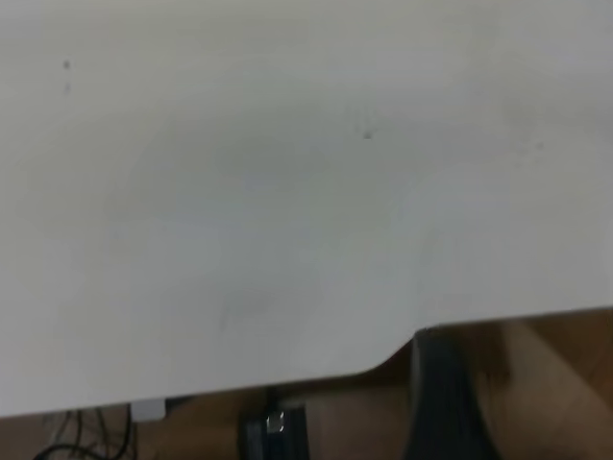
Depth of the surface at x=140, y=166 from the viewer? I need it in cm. 42.8 cm
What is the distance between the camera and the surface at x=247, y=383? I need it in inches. 15.6 in
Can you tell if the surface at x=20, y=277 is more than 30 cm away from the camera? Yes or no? Yes
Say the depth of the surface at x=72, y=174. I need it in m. 0.424 m
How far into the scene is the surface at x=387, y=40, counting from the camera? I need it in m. 0.462 m
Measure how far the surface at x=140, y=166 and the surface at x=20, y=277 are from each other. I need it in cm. 10.2 cm
